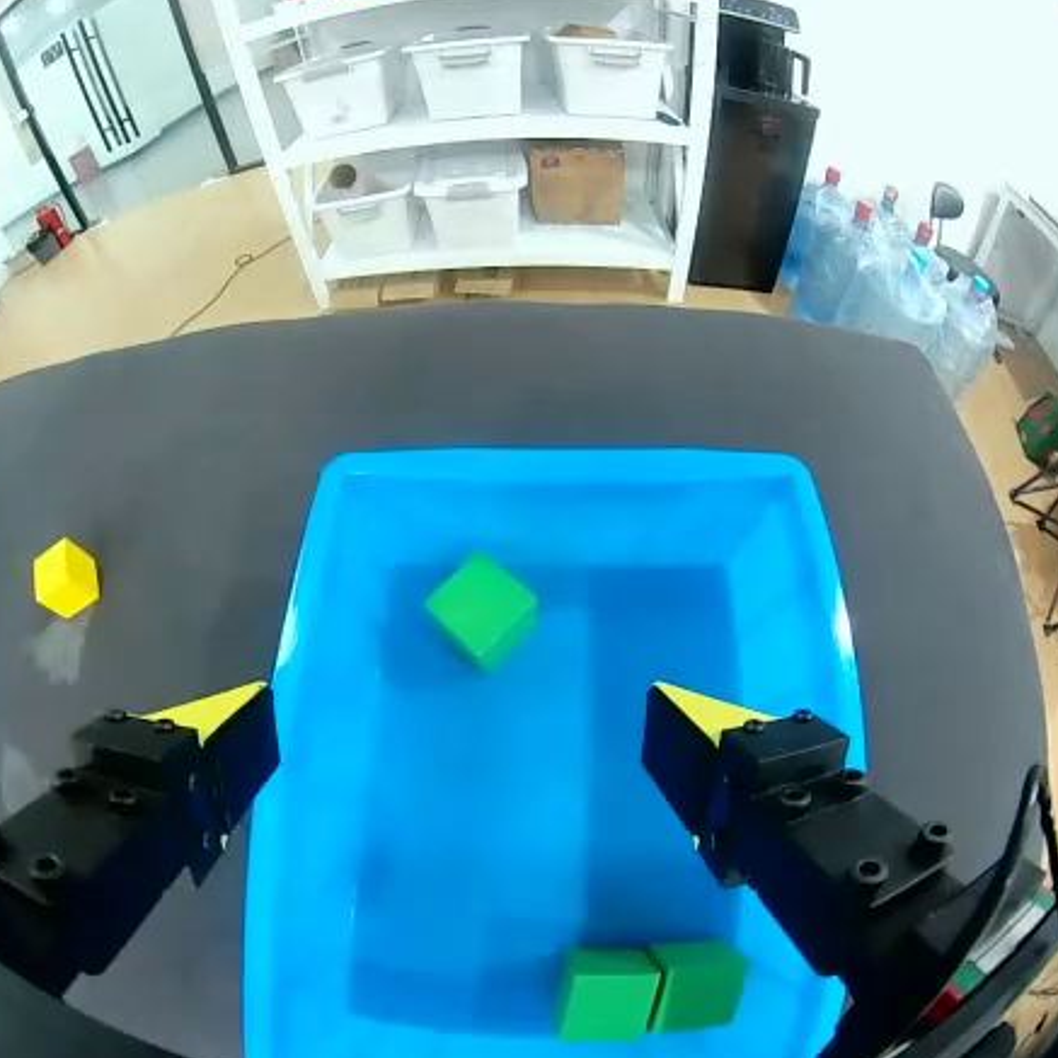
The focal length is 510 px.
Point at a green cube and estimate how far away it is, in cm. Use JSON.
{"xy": [478, 608], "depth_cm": 18.4}
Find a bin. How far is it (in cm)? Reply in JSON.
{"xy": [538, 819], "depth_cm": 16.4}
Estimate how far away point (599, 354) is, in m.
0.28
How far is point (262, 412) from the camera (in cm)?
28.8
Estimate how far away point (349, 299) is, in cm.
145.5
